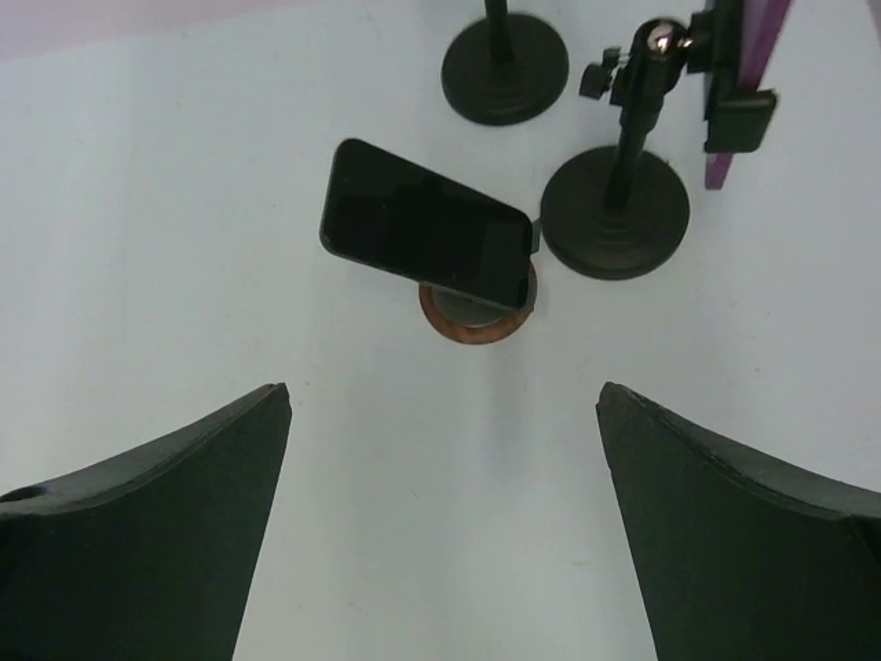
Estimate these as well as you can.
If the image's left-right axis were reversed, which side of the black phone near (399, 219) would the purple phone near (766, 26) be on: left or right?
left
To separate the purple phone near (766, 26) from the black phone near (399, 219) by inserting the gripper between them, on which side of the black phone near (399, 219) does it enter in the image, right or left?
right
